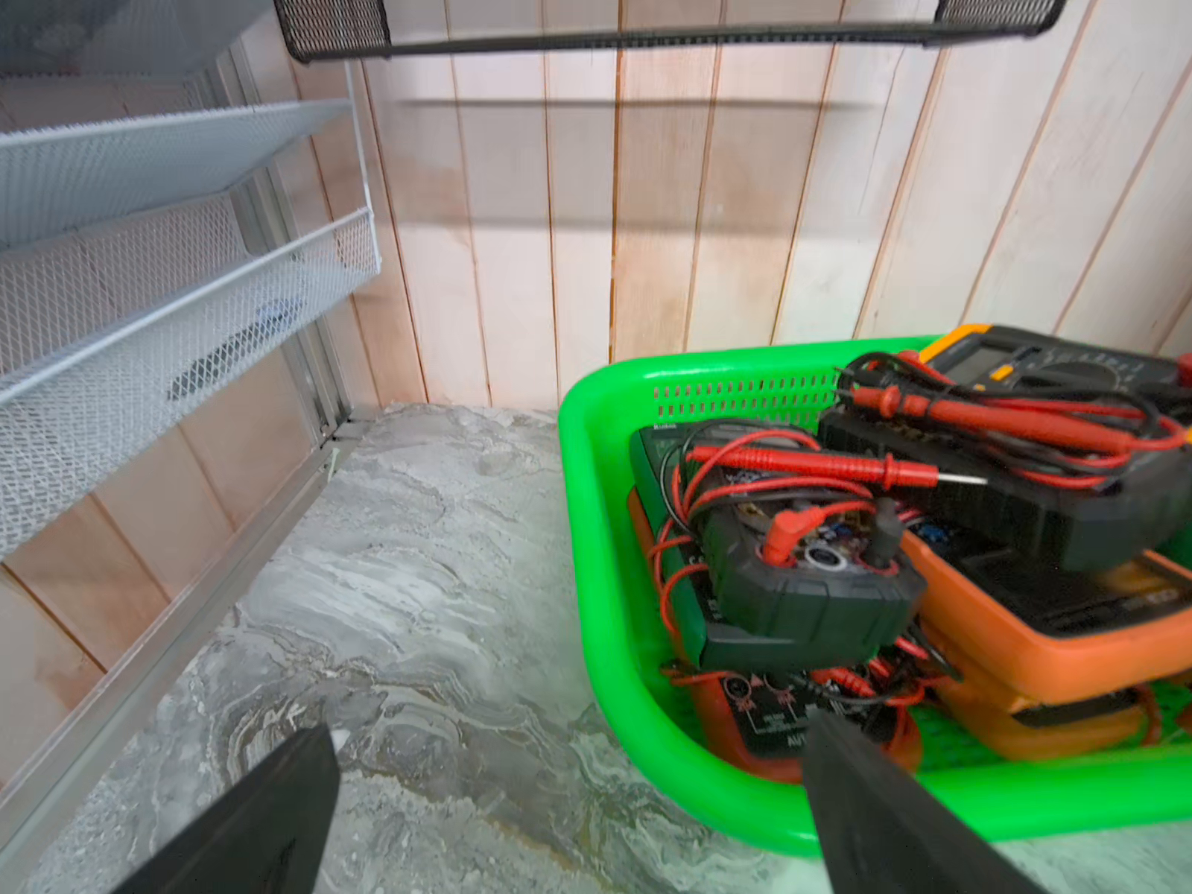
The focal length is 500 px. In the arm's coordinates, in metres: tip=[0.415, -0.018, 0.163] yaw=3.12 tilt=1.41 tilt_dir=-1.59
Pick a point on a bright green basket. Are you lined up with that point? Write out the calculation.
Bright green basket: pixel (578, 541)
Where the gripper would land if it went straight down: below the picture
Error right in the picture ~ 0.002 m
Error up in the picture ~ 0.105 m
Picture right, in the arm's axes = (cos(yaw), sin(yaw)) = (cos(3.12), sin(3.12)) = (-1.000, 0.022)
Picture up, in the arm's axes = (-sin(yaw), cos(yaw)) = (-0.022, -1.000)
Move = error right * picture right + error up * picture up = 0.002 * (-1.000, 0.022) + 0.105 * (-0.022, -1.000) = (-0.004, -0.105) m
New position = tip + move = (0.415, -0.018) + (-0.004, -0.105) = (0.411, -0.123) m
Distance to move = sqrt((-0.004)**2 + (-0.105)**2) = 0.105 m
Lined up (within 0.02 m)? 0.105 >= 0.02, so no
